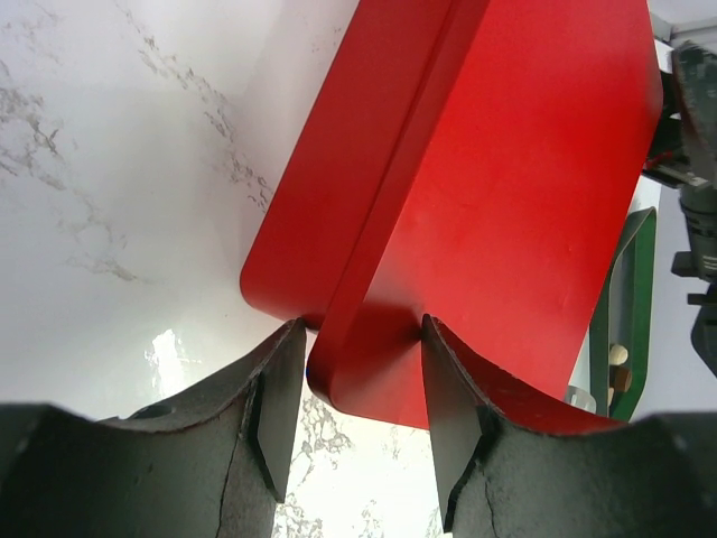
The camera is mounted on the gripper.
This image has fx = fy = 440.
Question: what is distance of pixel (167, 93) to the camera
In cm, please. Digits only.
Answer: 14.3

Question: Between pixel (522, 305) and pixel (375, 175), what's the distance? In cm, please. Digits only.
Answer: 9.6

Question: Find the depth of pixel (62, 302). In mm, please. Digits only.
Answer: 132

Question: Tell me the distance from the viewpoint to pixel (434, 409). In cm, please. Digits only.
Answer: 11.8

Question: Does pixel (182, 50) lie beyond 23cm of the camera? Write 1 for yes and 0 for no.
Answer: 0

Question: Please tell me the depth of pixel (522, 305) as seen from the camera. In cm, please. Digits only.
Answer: 19.7

